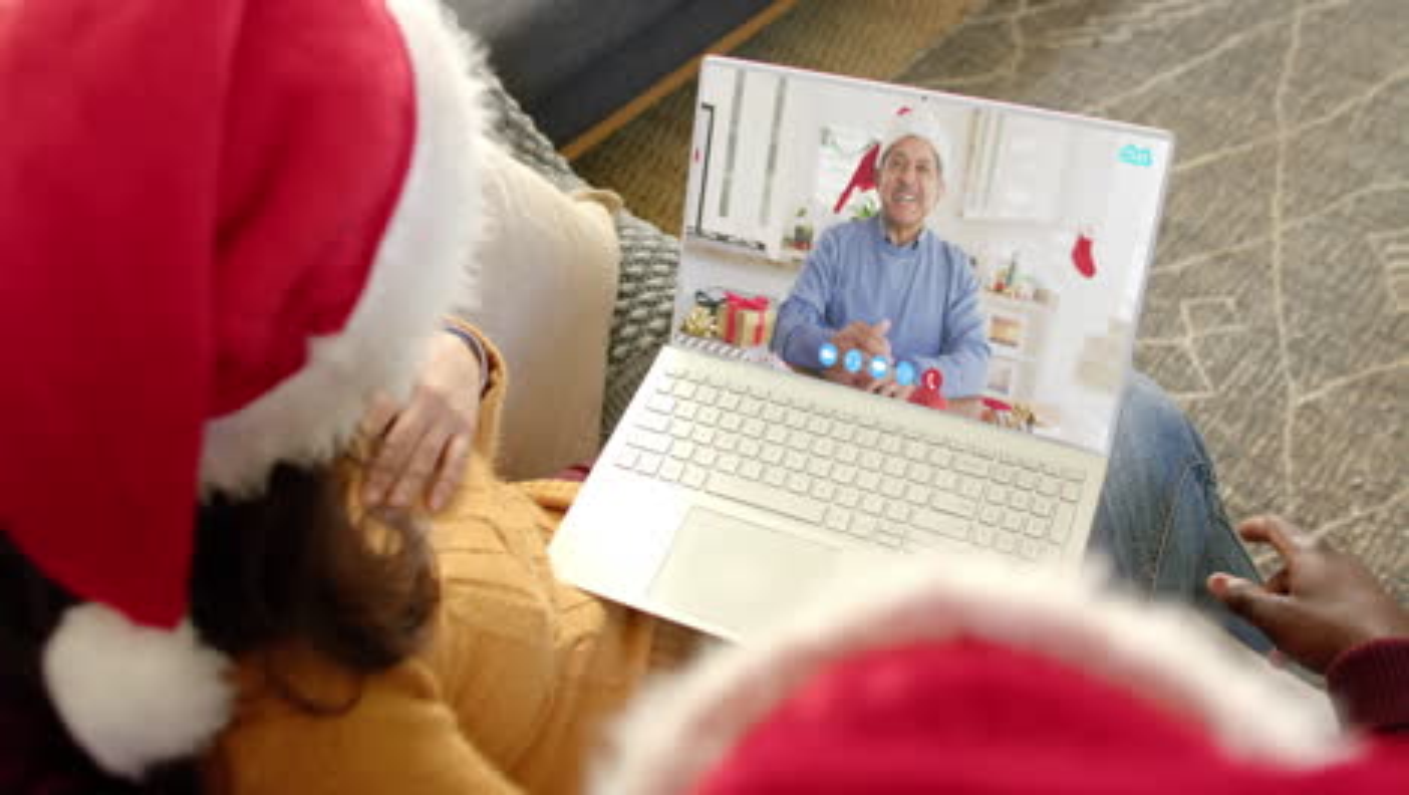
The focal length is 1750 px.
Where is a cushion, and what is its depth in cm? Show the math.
Position in the image: (546, 311)
Endpoints: (540, 176), (555, 471)
Size in pixels = sqrt((555 - 540)^2 + (471 - 176)^2) = 295 px
Actual size: about 23.7 cm
Distance from the camera = focal length * actual size / size in pixels = 1750 * 23.7 / 295 = 140.6 cm
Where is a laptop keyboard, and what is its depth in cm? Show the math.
Position in the image: (847, 471)
Endpoints: (636, 423), (1070, 525)
Size in pixels = sqrt((1070 - 636)^2 + (525 - 423)^2) = 446 px
Actual size: about 33.5 cm
Distance from the camera = focal length * actual size / size in pixels = 1750 * 33.5 / 446 = 131.4 cm
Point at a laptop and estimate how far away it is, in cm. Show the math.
Position in the image: (871, 347)
Endpoints: (618, 600), (1094, 118)
Size in pixels = sqrt((1094 - 618)^2 + (600 - 118)^2) = 677 px
Actual size: about 50.2 cm
Distance from the camera = focal length * actual size / size in pixels = 1750 * 50.2 / 677 = 129.8 cm
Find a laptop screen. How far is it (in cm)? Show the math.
Position in the image: (922, 245)
Endpoints: (687, 191), (1139, 299)
Size in pixels = sqrt((1139 - 687)^2 + (299 - 191)^2) = 465 px
Actual size: about 34.2 cm
Distance from the camera = focal length * actual size / size in pixels = 1750 * 34.2 / 465 = 128.7 cm
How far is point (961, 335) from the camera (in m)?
1.305
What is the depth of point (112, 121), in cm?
87.6
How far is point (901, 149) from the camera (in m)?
1.272
